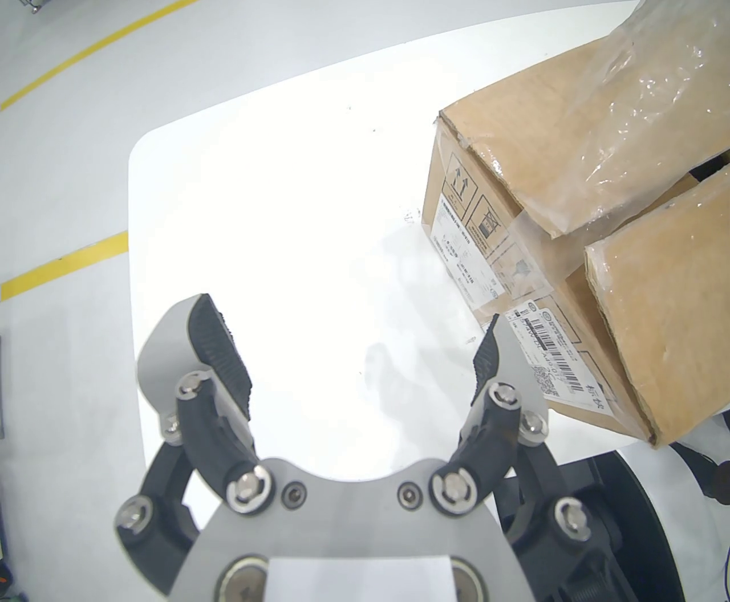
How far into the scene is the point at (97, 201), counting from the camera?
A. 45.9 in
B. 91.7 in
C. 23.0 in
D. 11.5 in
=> A
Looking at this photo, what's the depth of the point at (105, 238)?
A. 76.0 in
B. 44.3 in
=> B
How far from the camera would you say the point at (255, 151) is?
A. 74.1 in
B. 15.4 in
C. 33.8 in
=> B
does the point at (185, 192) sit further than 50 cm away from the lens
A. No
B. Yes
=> A
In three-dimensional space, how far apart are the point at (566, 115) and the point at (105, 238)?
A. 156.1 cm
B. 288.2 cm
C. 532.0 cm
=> A
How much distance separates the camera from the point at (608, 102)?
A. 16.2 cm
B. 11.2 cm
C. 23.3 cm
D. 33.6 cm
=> A
